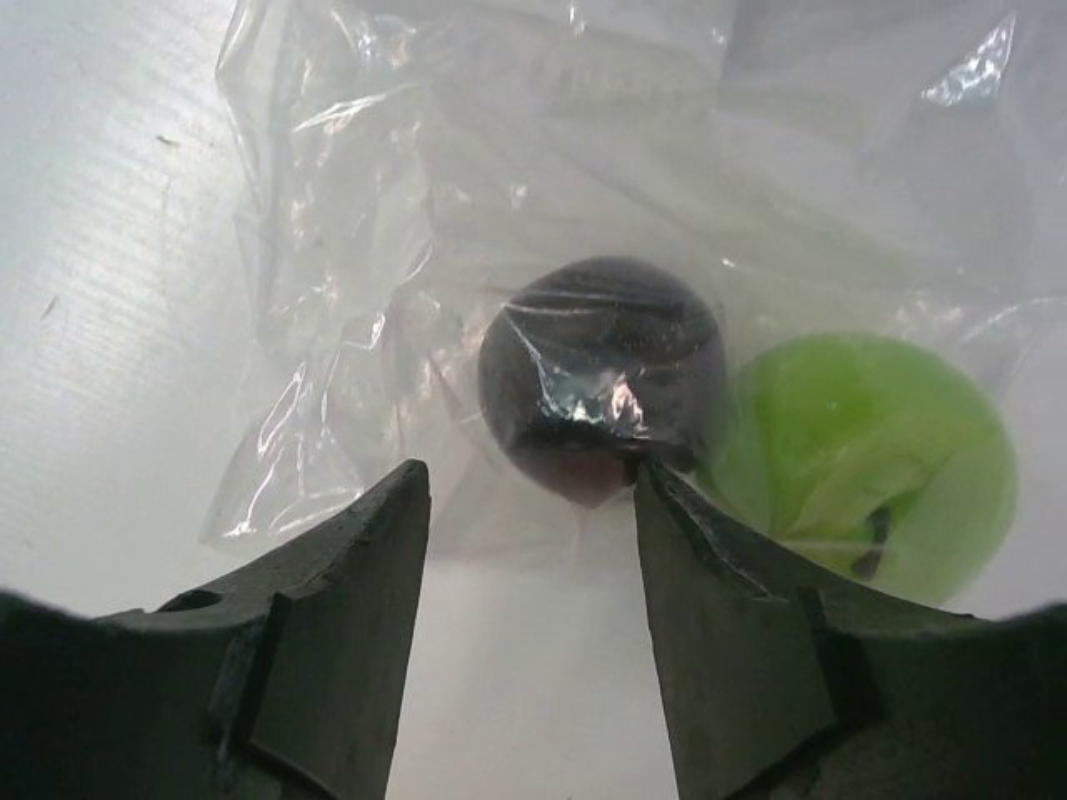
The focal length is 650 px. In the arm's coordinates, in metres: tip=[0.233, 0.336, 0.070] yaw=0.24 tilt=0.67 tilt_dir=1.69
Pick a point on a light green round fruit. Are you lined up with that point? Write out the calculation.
Light green round fruit: pixel (867, 450)
Where the gripper would land, going straight down: (526, 459)
Gap right in the image: about 0.091 m
Gap up in the image: about -0.001 m
Image right, in the arm's axes = (cos(yaw), sin(yaw)) = (cos(0.24), sin(0.24)) = (0.971, 0.238)
Image up, in the arm's axes = (-sin(yaw), cos(yaw)) = (-0.238, 0.971)
Move = gap right * image right + gap up * image up = 0.091 * (0.971, 0.238) + (-0.001) * (-0.238, 0.971) = (0.089, 0.021) m
Target = tip + move = (0.233, 0.336) + (0.089, 0.021) = (0.322, 0.357) m
Distance to move = sqrt(0.089^2 + 0.021^2) = 0.091 m
Lined up (within 0.02 m)? 0.091 >= 0.02, so no
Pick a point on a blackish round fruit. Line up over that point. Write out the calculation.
Blackish round fruit: pixel (601, 375)
Where the gripper would land, going straight down: (526, 459)
Gap right in the image: about 0.018 m
Gap up in the image: about 0.021 m
Image right, in the arm's axes = (cos(yaw), sin(yaw)) = (cos(0.24), sin(0.24)) = (0.971, 0.238)
Image up, in the arm's axes = (-sin(yaw), cos(yaw)) = (-0.238, 0.971)
Move = gap right * image right + gap up * image up = 0.018 * (0.971, 0.238) + 0.021 * (-0.238, 0.971) = (0.012, 0.025) m
Target = tip + move = (0.233, 0.336) + (0.012, 0.025) = (0.245, 0.361) m
Distance to move = sqrt(0.012^2 + 0.025^2) = 0.028 m
Lined up to begin with (within 0.02 m)? 0.028 >= 0.02, so no
